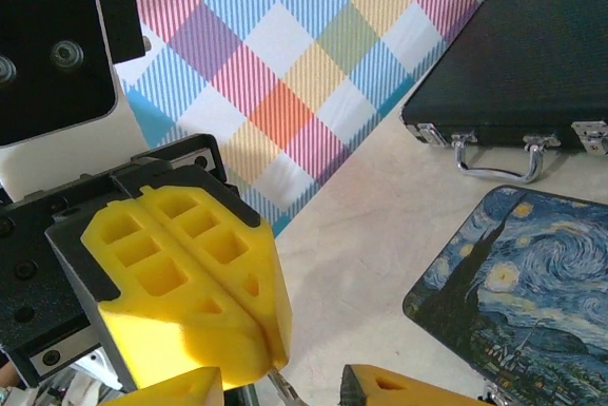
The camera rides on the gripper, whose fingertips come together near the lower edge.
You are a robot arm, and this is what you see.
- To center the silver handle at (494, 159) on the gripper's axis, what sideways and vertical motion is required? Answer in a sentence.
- Go 23.6 centimetres to the right and 5.5 centimetres down.
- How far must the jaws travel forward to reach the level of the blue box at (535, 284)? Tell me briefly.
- Roughly 14.7 centimetres.
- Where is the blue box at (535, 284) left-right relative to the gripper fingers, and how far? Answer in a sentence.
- That's 15.9 centimetres to the right.
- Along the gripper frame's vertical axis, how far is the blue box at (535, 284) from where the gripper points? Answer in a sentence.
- For the arm to point straight at the blue box at (535, 284), its up/down shift in the gripper frame is 6.9 centimetres down.
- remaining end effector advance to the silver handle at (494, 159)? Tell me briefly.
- 37.3 centimetres forward.
